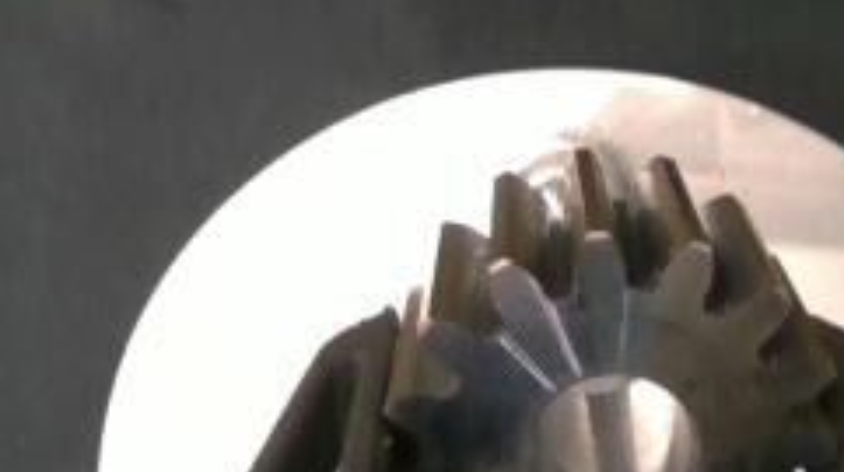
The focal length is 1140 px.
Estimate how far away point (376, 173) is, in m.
0.154
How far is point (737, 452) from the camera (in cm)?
10.8
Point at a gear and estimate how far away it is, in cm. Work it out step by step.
Pixel: (614, 368)
Opposite edges: (403, 341), (819, 437)
Size in the image = sqrt((819 - 403)**2 + (437 - 341)**2) = 427 px
Physical size ~ 4.0 cm
Depth = focal length * physical size / size in the image = 1140 * 4.0 / 427 = 10.7 cm
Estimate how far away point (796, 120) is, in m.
0.155
